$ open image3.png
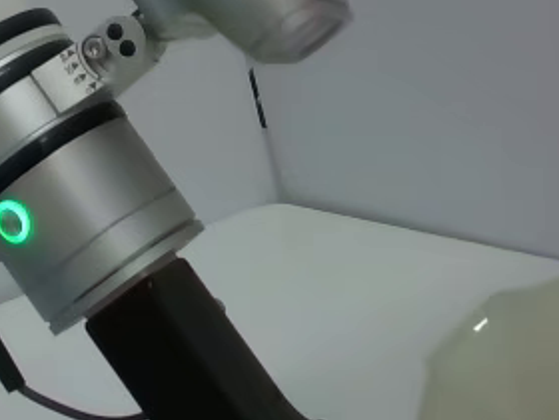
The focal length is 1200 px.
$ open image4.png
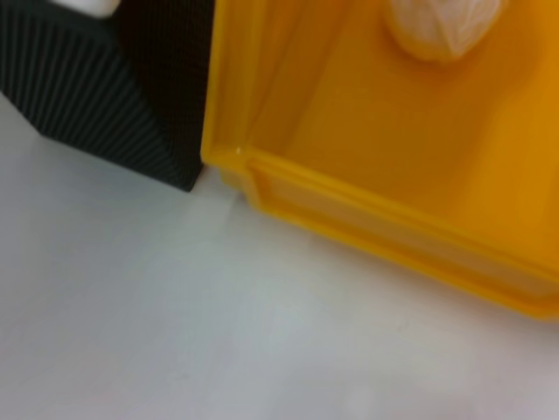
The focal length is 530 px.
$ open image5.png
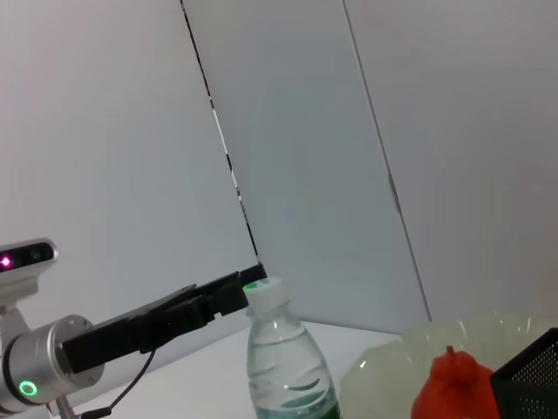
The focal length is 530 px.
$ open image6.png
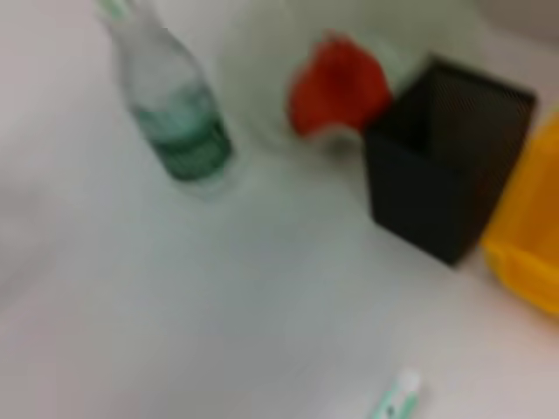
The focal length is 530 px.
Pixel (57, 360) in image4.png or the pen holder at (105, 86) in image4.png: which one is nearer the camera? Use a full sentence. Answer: Comparing how far pixel (57, 360) in image4.png and the pen holder at (105, 86) in image4.png are from the camera, the nearer is the pen holder at (105, 86) in image4.png.
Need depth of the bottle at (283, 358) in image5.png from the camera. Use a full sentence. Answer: The estimated depth of the bottle at (283, 358) in image5.png from the camera is 15in.
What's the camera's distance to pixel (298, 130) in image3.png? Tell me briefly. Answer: The depth of pixel (298, 130) in image3.png is 38in.
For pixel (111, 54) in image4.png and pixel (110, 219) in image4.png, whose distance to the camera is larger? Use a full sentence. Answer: For pixel (111, 54) in image4.png versus pixel (110, 219) in image4.png, the deeper object is pixel (110, 219) in image4.png.
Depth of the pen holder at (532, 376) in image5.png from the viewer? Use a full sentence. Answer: The depth of the pen holder at (532, 376) in image5.png is 12in.
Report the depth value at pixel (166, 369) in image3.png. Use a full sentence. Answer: The distance from the camera to pixel (166, 369) in image3.png is 13in.
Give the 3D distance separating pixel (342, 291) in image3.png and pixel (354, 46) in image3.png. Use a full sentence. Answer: Pixel (354, 46) in image3.png lies at a distance from pixel (342, 291) in image3.png of about 7in.
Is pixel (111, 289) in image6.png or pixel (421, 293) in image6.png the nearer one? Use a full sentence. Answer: Between pixel (421, 293) in image6.png and pixel (111, 289) in image6.png, the nearer to the camera turns out to be pixel (421, 293) in image6.png.
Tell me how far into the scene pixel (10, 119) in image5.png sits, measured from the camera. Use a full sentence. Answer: From where the picture was taken, pixel (10, 119) in image5.png is about 32in away.
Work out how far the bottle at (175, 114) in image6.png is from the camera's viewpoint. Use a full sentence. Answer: The bottle at (175, 114) in image6.png appears at a camera distance of 15in.
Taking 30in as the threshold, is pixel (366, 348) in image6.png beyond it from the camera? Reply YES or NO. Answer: NO
